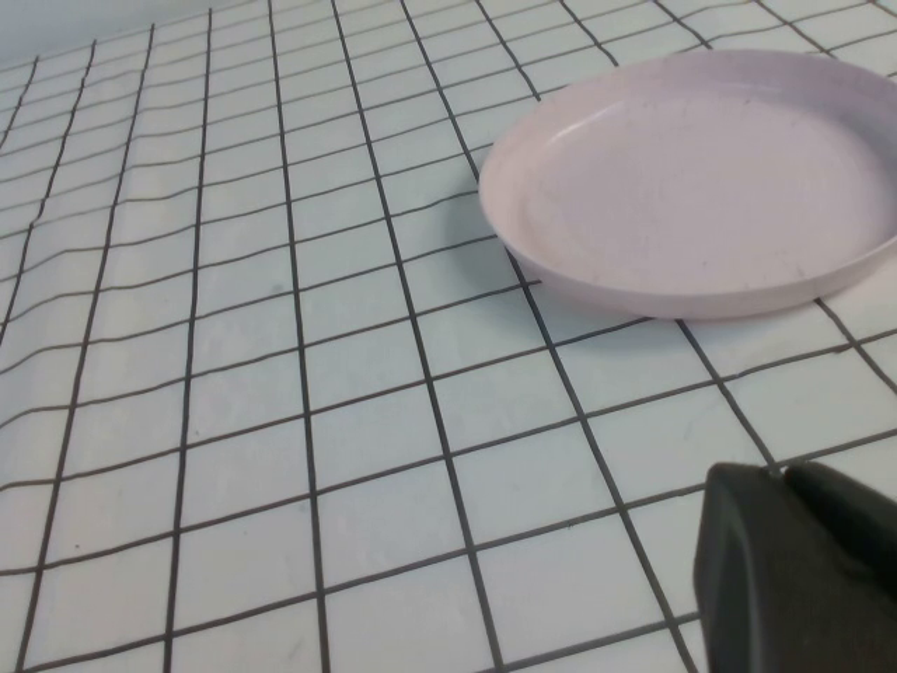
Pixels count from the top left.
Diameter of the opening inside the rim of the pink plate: 6.9 inches
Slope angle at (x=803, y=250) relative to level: 1 deg
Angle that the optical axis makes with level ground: 42 deg
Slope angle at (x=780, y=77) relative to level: 46 deg
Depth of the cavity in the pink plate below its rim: 0.6 inches
